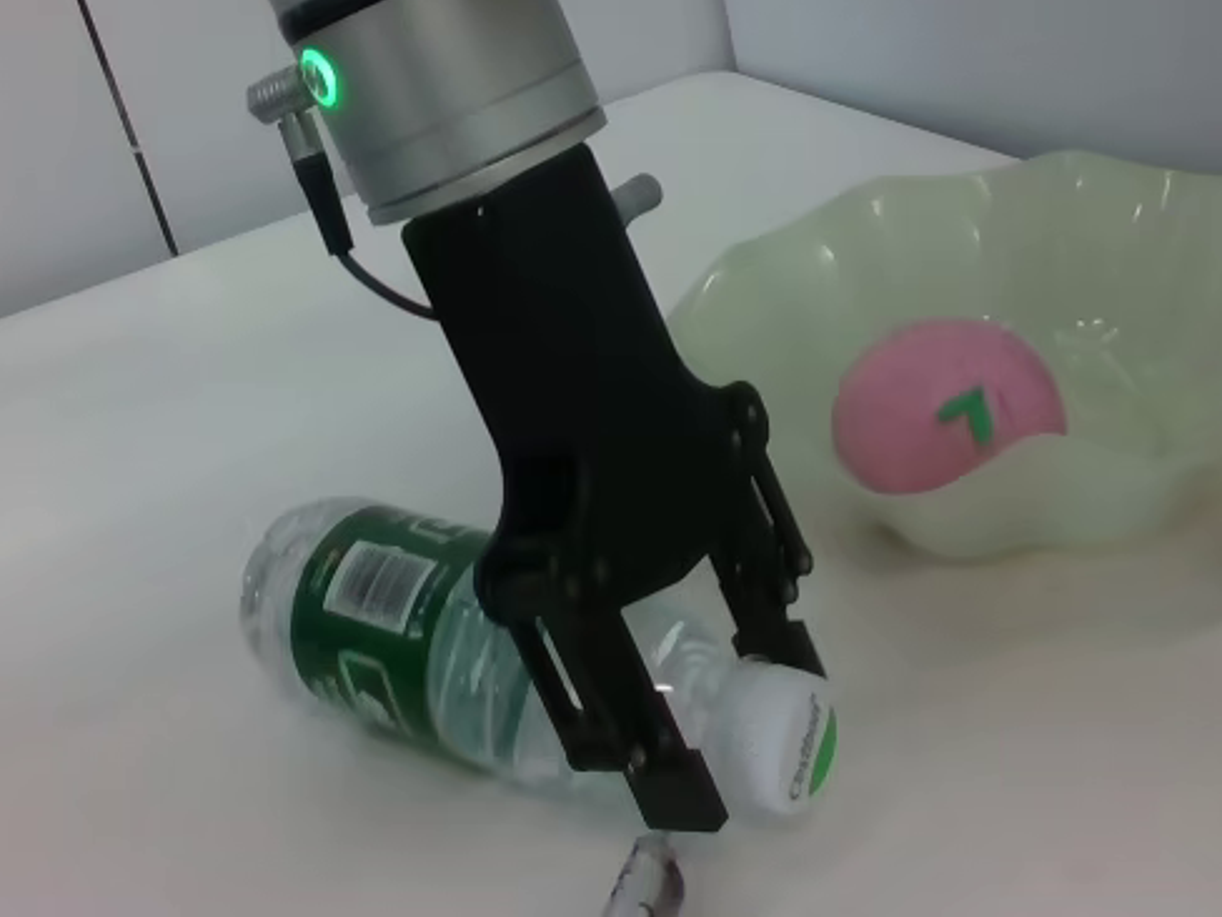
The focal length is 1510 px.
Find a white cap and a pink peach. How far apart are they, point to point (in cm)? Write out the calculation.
White cap: pixel (787, 745), depth ≈ 35.1 cm
Pink peach: pixel (947, 432), depth ≈ 43.9 cm
Gap in the image plane ≈ 9.0 cm
Depth gap = 43.9 - 35.1 = 8.8 cm
Straight-line distance = sqrt(gap in the image plane^2 + depth gap^2) = sqrt(9.0^2 + 8.8^2) = 12.6 cm
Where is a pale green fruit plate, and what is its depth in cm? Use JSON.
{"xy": [1120, 231], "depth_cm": 54.1}
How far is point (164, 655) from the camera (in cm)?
50.6
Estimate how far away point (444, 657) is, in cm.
38.8
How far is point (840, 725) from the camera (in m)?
0.403
